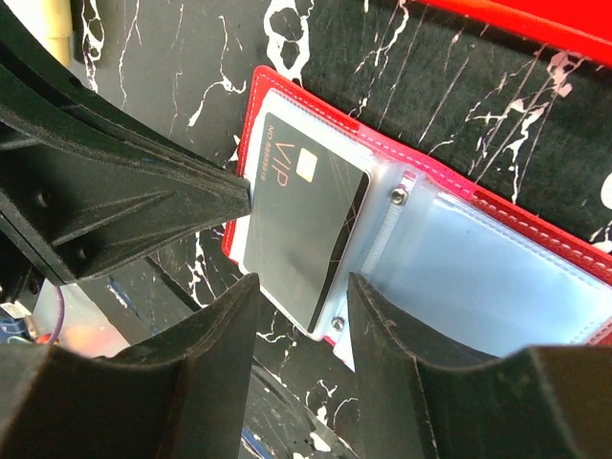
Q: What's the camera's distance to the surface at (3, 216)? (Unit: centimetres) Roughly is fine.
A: 13 cm
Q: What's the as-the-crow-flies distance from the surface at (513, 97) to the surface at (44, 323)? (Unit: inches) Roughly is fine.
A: 28 in
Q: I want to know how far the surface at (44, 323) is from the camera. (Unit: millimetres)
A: 590 mm
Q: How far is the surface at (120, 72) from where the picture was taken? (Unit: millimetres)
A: 226 mm
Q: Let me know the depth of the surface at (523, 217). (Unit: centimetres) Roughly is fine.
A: 11 cm
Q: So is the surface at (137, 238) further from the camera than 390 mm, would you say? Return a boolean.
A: False
